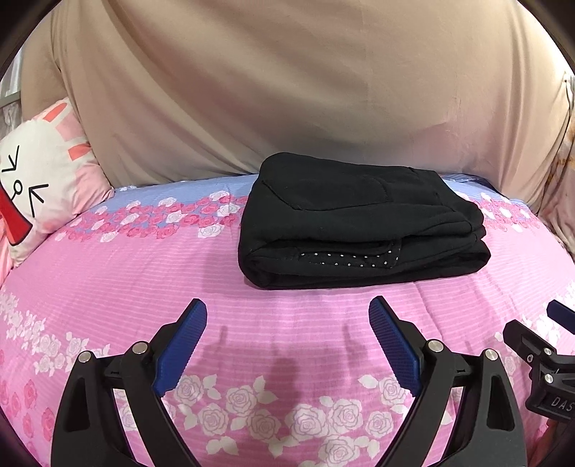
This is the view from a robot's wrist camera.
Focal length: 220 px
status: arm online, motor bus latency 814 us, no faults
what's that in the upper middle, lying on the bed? a folded black garment
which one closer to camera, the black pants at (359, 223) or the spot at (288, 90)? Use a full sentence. Between the black pants at (359, 223) and the spot at (288, 90), the lens is nearest to the black pants.
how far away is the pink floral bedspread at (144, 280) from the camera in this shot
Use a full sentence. Looking through the camera, the pink floral bedspread at (144, 280) is about 0.222 m away.
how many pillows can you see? one
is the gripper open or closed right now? The gripper is open.
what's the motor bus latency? 814 us
